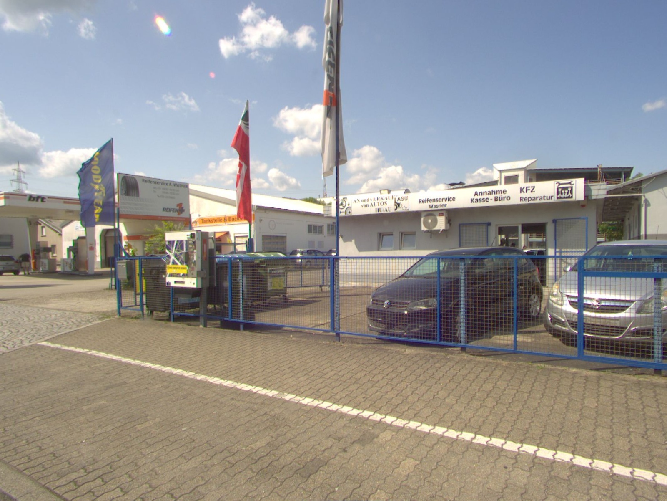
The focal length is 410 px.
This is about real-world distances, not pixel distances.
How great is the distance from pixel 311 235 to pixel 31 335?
94.5 ft

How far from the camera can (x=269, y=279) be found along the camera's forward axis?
11399mm

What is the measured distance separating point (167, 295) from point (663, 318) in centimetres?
842

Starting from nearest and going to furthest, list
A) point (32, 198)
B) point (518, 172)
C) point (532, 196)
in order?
point (532, 196) < point (32, 198) < point (518, 172)

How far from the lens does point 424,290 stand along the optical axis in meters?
5.52

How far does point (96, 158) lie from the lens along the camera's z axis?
687 inches

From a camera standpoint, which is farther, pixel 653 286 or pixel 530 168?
pixel 530 168

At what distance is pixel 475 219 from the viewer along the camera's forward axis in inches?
559

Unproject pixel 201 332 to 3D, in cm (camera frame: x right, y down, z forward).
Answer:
(-232, 138, 730)

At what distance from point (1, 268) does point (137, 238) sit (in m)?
10.4

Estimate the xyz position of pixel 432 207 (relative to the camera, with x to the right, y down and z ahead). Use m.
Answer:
(3.52, -1.47, 14.36)

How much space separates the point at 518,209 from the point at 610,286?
891cm

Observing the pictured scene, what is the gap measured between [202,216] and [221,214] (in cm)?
217

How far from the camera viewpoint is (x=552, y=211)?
12880 mm

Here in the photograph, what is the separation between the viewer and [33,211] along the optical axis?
1186 inches

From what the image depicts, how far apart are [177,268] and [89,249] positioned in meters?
24.8

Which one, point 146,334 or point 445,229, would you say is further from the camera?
point 445,229

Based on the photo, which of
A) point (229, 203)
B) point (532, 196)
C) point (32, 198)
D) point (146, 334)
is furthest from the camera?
point (229, 203)

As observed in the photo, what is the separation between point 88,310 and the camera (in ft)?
34.9

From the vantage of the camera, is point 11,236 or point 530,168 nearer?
point 11,236

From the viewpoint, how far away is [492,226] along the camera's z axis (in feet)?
45.7

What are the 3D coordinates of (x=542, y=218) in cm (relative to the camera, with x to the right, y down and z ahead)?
(681, -99, 1304)

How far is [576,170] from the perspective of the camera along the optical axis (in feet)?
220
